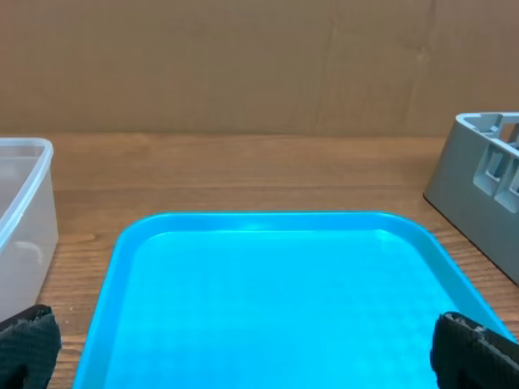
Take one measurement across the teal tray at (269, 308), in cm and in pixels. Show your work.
Actual size ≈ 30.2 cm
Edges: (95, 308), (490, 308)
Size in pixels = 490 - 95 = 395 px
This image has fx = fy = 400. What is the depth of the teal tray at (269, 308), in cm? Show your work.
Distance = focal length × actual size / size in pixels = 400 × 30.2 / 395 = 30.6 cm
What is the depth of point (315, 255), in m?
0.373
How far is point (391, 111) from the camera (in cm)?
63.4
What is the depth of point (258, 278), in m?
0.342
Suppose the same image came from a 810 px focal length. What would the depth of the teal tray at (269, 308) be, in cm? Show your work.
Distance = focal length × actual size / size in pixels = 810 × 30.2 / 395 = 61.9 cm
